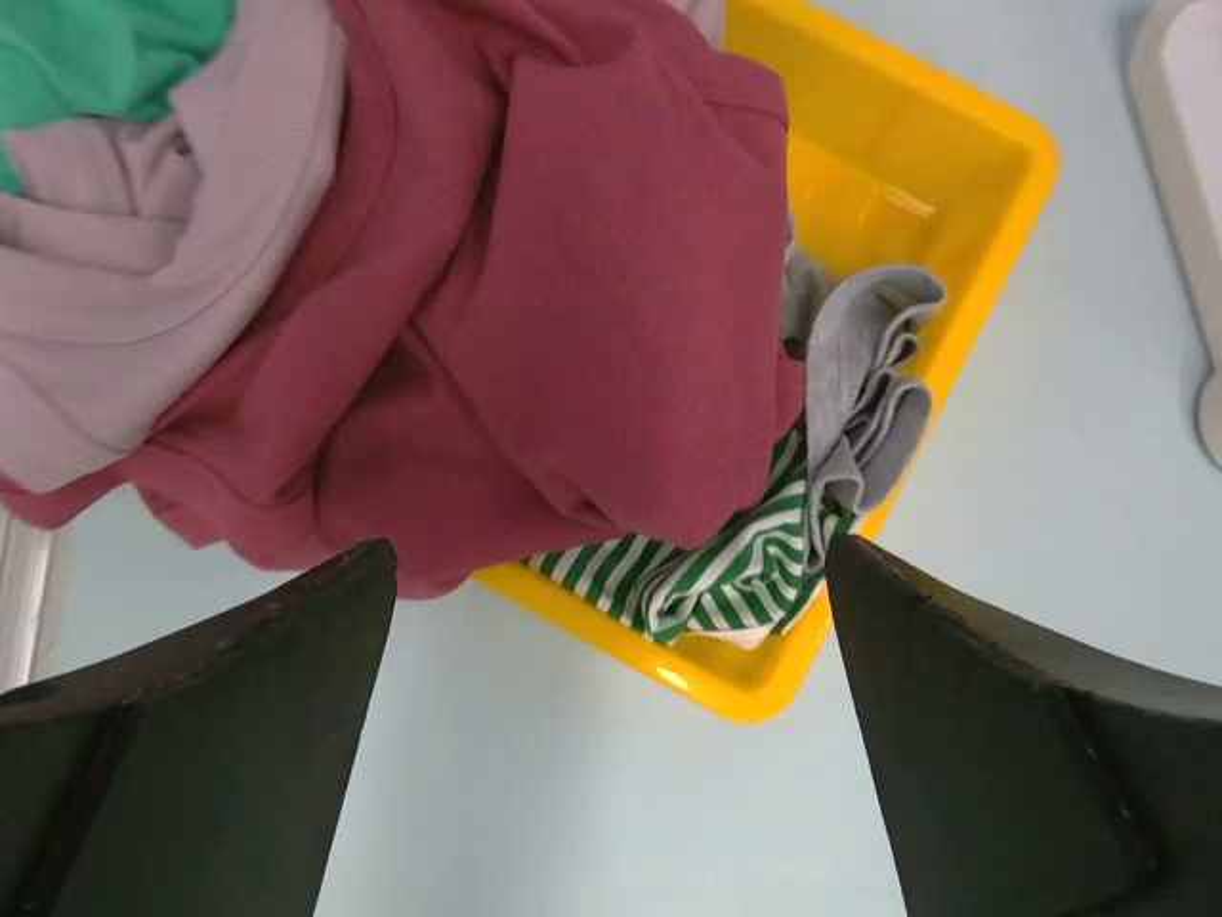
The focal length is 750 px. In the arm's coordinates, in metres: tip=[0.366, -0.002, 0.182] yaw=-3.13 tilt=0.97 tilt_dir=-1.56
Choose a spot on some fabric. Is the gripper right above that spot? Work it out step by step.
Fabric: at (149, 237)
Spot straight below the gripper: (612, 543)
Offset right in the image ≈ -0.143 m
Offset up in the image ≈ 0.096 m
Image right, in the arm's axes = (cos(yaw), sin(yaw)) = (cos(-3.13), sin(-3.13)) = (-1.000, -0.012)
Image up, in the arm's axes = (-sin(yaw), cos(yaw)) = (0.012, -1.000)
Move = offset right · image right + offset up · image up = -0.143 · (-1.000, -0.012) + 0.096 · (0.012, -1.000) = (0.144, -0.094) m
Target = tip + move = (0.366, -0.002) + (0.144, -0.094) = (0.510, -0.096) m
Length of the move = √(0.144² + (-0.094)²) = 0.172 m
Lined up (within 0.02 m)? 0.172 ≥ 0.02, so no
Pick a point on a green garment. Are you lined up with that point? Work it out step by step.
Green garment: at (745, 581)
Spot straight below the gripper: (612, 543)
Offset right in the image ≈ 0.047 m
Offset up in the image ≈ -0.014 m
Image right, in the arm's axes = (cos(yaw), sin(yaw)) = (cos(-3.13), sin(-3.13)) = (-1.000, -0.012)
Image up, in the arm's axes = (-sin(yaw), cos(yaw)) = (0.012, -1.000)
Move = offset right · image right + offset up · image up = 0.047 · (-1.000, -0.012) + (-0.014) · (0.012, -1.000) = (-0.047, 0.013) m
Target = tip + move = (0.366, -0.002) + (-0.047, 0.013) = (0.319, 0.011) m
Length of the move = √((-0.047)² + 0.013²) = 0.049 m
Lined up (within 0.02 m)? 0.049 ≥ 0.02, so no
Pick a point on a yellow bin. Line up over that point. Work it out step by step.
Yellow bin: at (913, 167)
Spot straight below the gripper: (612, 543)
Offset right in the image ≈ 0.128 m
Offset up in the image ≈ 0.158 m
Image right, in the arm's axes = (cos(yaw), sin(yaw)) = (cos(-3.13), sin(-3.13)) = (-1.000, -0.012)
Image up, in the arm's axes = (-sin(yaw), cos(yaw)) = (0.012, -1.000)
Move = offset right · image right + offset up · image up = 0.128 · (-1.000, -0.012) + 0.158 · (0.012, -1.000) = (-0.126, -0.160) m
Target = tip + move = (0.366, -0.002) + (-0.126, -0.160) = (0.240, -0.162) m
Length of the move = √((-0.126)² + (-0.160)²) = 0.204 m
Lined up before the move (within 0.02 m)? 0.204 ≥ 0.02, so no
